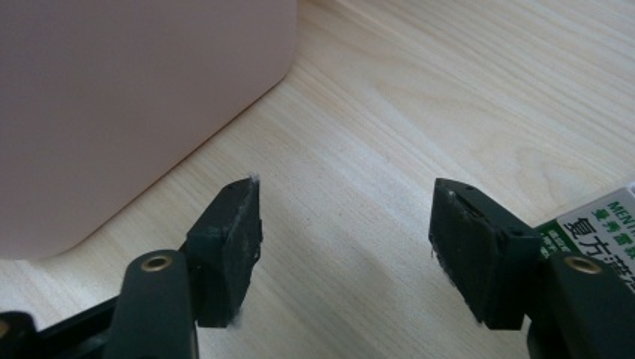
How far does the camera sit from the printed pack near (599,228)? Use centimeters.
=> 8.7 centimeters.
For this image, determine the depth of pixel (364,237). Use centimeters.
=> 13.4 centimeters.
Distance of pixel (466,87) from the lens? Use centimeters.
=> 17.0 centimeters.
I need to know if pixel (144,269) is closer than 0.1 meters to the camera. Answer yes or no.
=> Yes.
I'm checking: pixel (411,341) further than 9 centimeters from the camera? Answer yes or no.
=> Yes.
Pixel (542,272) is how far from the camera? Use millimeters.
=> 66 millimeters.
